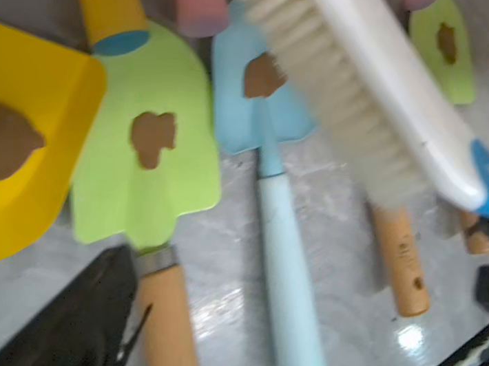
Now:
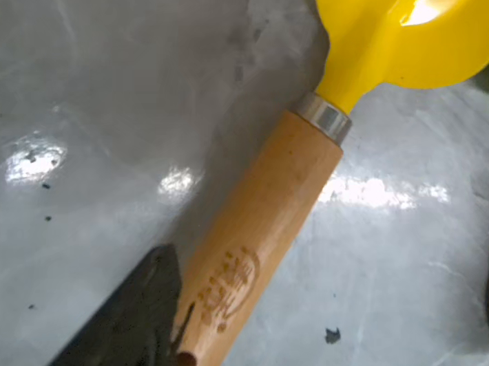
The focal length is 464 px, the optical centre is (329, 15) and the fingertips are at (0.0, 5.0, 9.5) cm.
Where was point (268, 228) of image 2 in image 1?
out of view
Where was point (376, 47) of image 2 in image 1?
out of view
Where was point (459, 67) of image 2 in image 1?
[45, 220]
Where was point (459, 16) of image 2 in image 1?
[34, 181]
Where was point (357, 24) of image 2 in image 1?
out of view
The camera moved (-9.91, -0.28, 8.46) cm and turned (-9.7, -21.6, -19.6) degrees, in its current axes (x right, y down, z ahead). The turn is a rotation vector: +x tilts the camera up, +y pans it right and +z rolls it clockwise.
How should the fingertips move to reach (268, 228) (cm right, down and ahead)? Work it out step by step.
Same point in image 1: out of view, so can't triangulate
Depth by eye: about 13.0 cm
Right of the camera: about -1.7 cm
Down from the camera: about 5.6 cm
From the fingertips = (right, down, depth) - fingertips = (-1.7, 5.6, 13.0) - (0.0, 5.0, 9.5) = (-1.7, 0.6, 3.5) cm
Between the fingers? no
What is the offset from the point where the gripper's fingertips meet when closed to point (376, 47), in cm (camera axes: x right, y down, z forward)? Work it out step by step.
Same point in image 1: out of view, so can't triangulate
Depth by eye: about 15.0 cm
Right of the camera = (x - centre x) * depth / focal length = (376 - 329) * 15.0 / 464 = 1.5 cm
Down from the camera = (y - centre y) * depth / focal length = (47 - 15) * 15.0 / 464 = 1.0 cm
From the fingertips = (right, down, depth) - fingertips = (1.5, 1.0, 15.0) - (0.0, 5.0, 9.5) = (1.5, -4.0, 5.5) cm
Between the fingers? no
